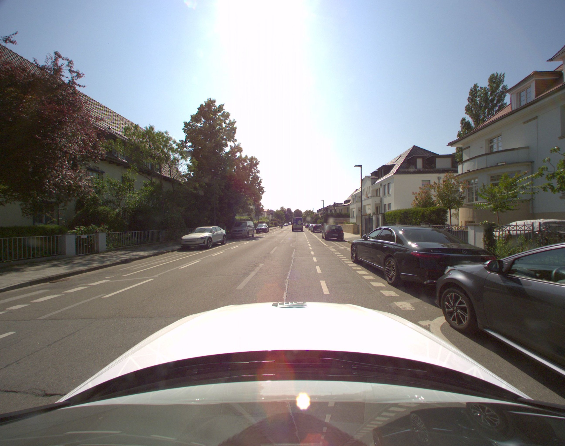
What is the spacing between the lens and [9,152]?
6790mm

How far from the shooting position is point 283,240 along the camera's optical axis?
62.3 feet

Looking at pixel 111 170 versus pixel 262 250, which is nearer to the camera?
pixel 262 250

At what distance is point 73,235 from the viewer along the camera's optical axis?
10171mm

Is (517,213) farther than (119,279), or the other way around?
(517,213)

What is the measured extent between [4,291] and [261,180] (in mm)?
26849

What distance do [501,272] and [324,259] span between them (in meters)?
6.50

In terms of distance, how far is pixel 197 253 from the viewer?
11249 millimetres

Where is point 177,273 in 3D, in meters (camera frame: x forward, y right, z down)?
(6.71, -3.45, 1.61)

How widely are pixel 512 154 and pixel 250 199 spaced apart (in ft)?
89.8

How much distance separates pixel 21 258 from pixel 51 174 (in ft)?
13.2

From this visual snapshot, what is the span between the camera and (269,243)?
1554 cm

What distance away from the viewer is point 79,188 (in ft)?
31.3

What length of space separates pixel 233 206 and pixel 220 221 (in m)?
3.75

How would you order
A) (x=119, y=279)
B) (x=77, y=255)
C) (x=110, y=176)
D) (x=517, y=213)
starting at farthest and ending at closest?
(x=110, y=176) > (x=517, y=213) > (x=77, y=255) > (x=119, y=279)

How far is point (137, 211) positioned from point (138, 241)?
241 cm

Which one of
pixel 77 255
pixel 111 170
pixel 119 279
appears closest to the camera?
pixel 119 279

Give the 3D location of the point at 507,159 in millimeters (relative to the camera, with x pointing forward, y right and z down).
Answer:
(13415, 14024, -3876)

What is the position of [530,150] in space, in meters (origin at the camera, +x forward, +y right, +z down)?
(12.88, 14.87, -4.29)

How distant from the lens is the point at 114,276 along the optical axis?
644 cm

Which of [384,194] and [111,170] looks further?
[384,194]

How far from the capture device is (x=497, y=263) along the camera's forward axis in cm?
251

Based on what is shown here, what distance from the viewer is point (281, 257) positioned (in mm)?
9428
